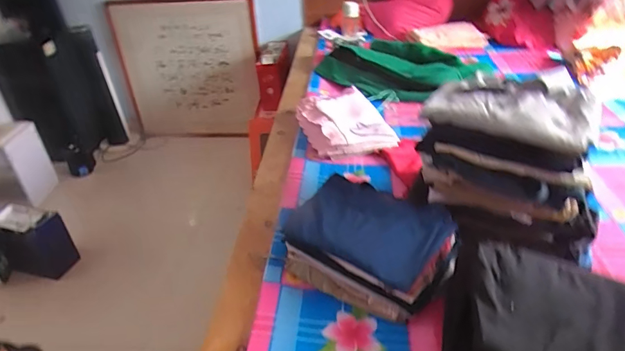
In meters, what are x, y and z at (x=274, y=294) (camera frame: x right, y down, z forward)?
(-0.073, 0.230, 0.830)

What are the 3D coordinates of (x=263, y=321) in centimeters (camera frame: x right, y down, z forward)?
(-9.0, 26.7, 78.7)

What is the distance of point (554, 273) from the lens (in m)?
0.71

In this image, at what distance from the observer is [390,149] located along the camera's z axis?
4.110ft

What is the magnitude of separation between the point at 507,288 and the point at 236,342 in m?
0.47

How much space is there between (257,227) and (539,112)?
2.069ft

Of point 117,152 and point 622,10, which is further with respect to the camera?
point 117,152

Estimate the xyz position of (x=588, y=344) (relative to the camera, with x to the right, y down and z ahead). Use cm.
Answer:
(39.7, 24.3, 61.9)

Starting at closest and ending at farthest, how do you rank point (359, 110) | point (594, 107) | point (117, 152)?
point (594, 107) < point (359, 110) < point (117, 152)

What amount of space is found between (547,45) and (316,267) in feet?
5.04

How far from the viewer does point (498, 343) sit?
631 millimetres

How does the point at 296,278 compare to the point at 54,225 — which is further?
the point at 54,225

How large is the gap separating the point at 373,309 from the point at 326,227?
0.18 m

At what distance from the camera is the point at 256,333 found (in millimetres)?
764

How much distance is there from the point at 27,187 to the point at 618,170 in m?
2.75

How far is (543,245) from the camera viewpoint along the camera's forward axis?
0.91 meters

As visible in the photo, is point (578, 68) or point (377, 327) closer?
point (377, 327)

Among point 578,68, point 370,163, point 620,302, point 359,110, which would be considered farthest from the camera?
point 578,68

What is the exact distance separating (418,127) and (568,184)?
61.0cm

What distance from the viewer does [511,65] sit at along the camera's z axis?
1820 mm

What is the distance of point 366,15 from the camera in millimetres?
1875

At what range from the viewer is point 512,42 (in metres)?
1.83

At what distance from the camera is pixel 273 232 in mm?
963
